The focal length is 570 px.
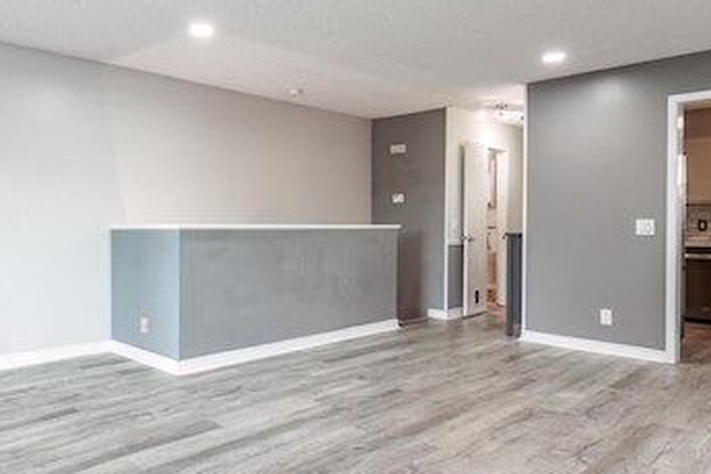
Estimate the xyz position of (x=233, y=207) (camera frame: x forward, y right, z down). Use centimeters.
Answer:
(589, -131, -31)

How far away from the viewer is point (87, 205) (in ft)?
15.3

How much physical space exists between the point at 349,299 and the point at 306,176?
179 centimetres

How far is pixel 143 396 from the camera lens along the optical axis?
362cm

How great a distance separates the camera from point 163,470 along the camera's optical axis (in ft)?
8.41

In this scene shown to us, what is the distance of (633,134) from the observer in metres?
5.24

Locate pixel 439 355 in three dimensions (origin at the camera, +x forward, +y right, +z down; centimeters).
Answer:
(507, 69, 103)

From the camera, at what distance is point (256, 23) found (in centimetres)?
392

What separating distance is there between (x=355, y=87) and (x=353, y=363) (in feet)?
9.21

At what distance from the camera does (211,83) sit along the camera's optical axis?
5560mm

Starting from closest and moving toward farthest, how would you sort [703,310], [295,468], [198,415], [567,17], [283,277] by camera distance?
1. [295,468]
2. [198,415]
3. [567,17]
4. [283,277]
5. [703,310]

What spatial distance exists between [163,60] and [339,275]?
2517mm

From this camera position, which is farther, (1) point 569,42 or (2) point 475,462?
(1) point 569,42

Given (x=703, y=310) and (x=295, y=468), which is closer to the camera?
(x=295, y=468)

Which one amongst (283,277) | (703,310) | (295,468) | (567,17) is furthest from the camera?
(703,310)

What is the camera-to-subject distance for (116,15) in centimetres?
365

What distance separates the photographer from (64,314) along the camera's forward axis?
455 cm

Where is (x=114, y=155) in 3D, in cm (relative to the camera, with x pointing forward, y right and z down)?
(486, -216, -72)

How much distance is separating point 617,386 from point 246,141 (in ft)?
13.3

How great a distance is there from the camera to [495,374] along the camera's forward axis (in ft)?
14.8

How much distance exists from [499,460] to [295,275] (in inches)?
105

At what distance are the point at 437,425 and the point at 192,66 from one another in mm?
3606

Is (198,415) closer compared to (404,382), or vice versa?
(198,415)
